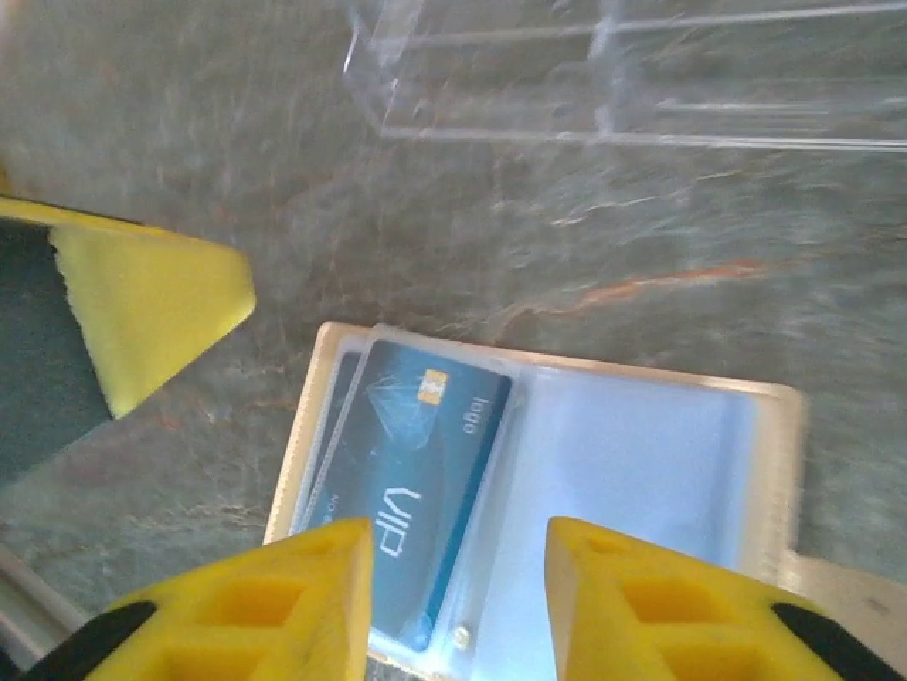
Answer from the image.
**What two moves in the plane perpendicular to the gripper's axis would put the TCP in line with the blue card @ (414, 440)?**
Left by 0.015 m / down by 0.037 m

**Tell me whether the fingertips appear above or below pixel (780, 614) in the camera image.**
Above

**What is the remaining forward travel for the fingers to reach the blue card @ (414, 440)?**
About 0.079 m

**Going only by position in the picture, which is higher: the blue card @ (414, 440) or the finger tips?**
The blue card @ (414, 440)

